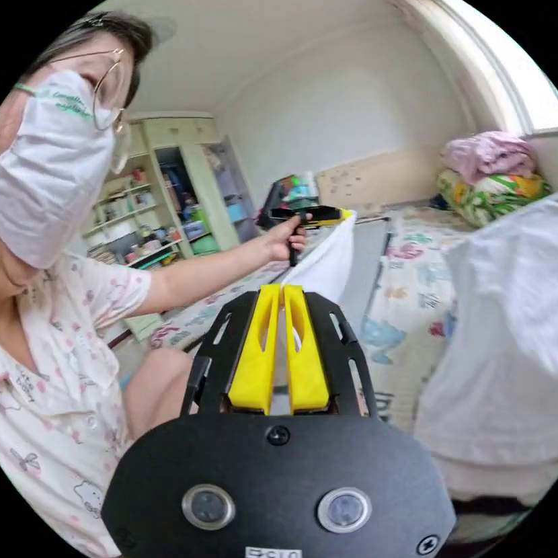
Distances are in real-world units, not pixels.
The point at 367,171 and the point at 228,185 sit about 328.1 centimetres from each other.
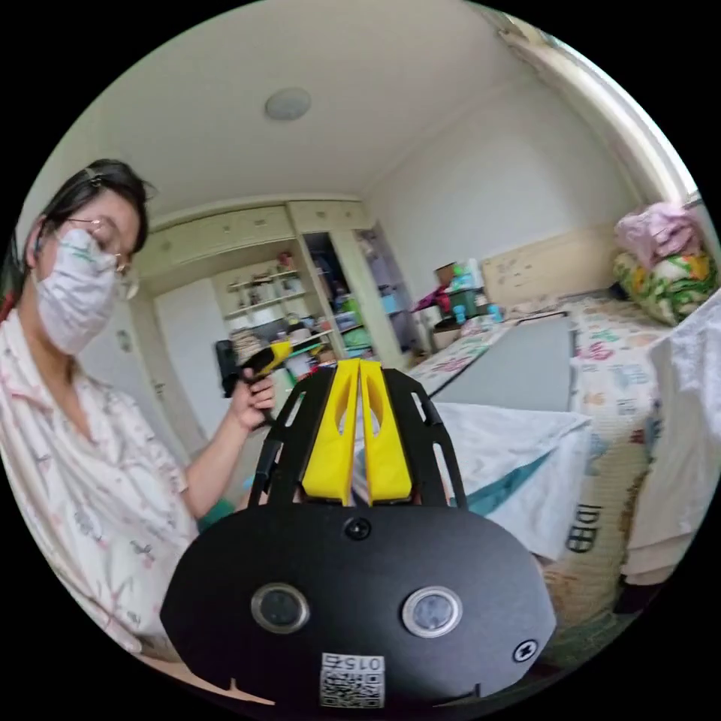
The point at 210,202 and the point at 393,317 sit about 458.2 centimetres from each other.
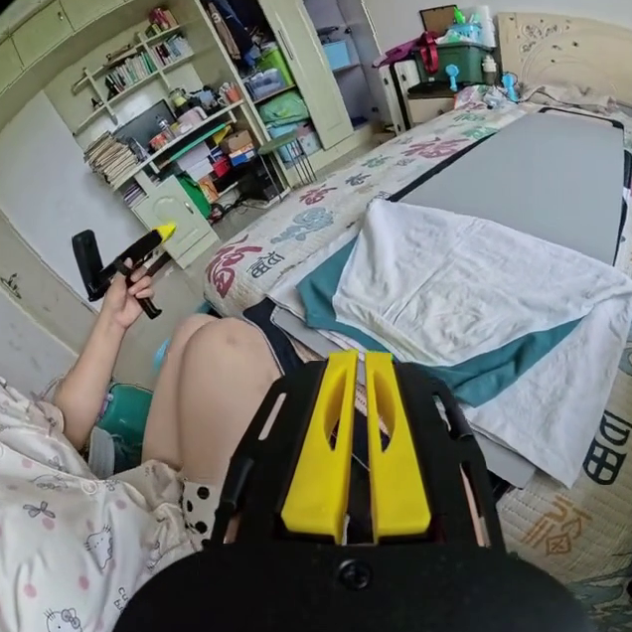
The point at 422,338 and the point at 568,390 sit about 28.3 centimetres from each other.
